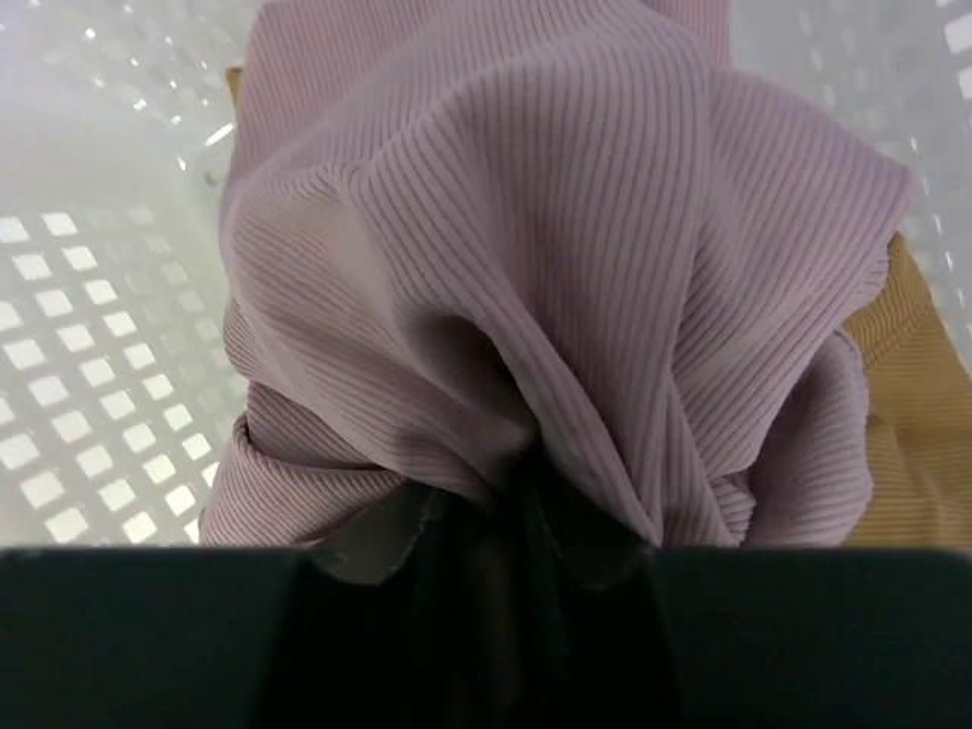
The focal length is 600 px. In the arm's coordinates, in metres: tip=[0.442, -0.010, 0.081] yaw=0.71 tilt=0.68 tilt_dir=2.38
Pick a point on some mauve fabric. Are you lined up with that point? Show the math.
Mauve fabric: at (518, 220)
Spot straight below the gripper: (485, 448)
Offset right in the image ≈ 0.010 m
Offset up in the image ≈ 0.053 m
Image right, in the arm's axes = (cos(yaw), sin(yaw)) = (cos(0.71), sin(0.71)) = (0.758, 0.652)
Image up, in the arm's axes = (-sin(yaw), cos(yaw)) = (-0.652, 0.758)
Move = offset right × image right + offset up × image up = 0.010 × (0.758, 0.652) + 0.053 × (-0.652, 0.758) = (-0.027, 0.047) m
Target = tip + move = (0.442, -0.010) + (-0.027, 0.047) = (0.415, 0.037) m
Length of the move = √((-0.027)² + 0.047²) = 0.054 m
Lined up (within 0.02 m)? 0.054 ≥ 0.02, so no
